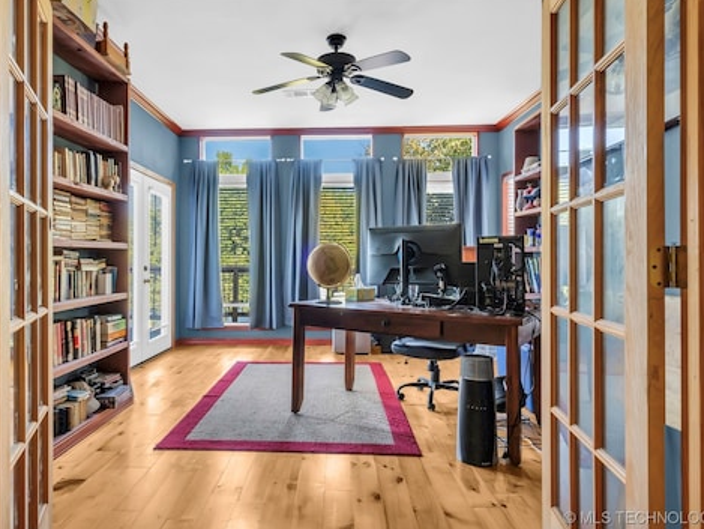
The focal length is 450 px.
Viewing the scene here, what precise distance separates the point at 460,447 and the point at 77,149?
287 cm

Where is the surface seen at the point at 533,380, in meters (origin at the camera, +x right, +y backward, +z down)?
(1.07, -2.78, 0.69)

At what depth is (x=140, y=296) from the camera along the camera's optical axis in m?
4.39

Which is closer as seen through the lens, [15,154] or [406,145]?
[15,154]

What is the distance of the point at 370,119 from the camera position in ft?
16.6

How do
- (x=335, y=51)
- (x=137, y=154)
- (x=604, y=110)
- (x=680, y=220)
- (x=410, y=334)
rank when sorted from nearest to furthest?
(x=680, y=220)
(x=604, y=110)
(x=410, y=334)
(x=335, y=51)
(x=137, y=154)

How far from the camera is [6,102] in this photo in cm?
92

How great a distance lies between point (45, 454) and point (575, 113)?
193 cm

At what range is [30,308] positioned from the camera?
1.21 meters

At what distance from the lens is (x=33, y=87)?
4.07 feet

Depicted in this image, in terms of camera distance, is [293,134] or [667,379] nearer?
[667,379]

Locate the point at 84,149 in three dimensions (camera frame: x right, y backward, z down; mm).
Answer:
(-1774, -2829, -762)

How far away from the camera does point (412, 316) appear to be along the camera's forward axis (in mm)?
2479

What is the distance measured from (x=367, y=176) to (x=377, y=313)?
3.04 metres

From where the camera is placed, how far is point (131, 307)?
4.22 metres

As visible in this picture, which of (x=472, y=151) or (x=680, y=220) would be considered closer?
(x=680, y=220)

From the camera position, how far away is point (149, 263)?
4.58 meters

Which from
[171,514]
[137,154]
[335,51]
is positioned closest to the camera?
[171,514]

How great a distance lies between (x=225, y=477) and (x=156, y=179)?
11.6 feet

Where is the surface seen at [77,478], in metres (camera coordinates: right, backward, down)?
(-1.27, -1.98, 0.99)

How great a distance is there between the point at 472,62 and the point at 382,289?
7.87ft

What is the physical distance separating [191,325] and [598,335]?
4784 mm

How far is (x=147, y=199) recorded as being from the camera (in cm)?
448
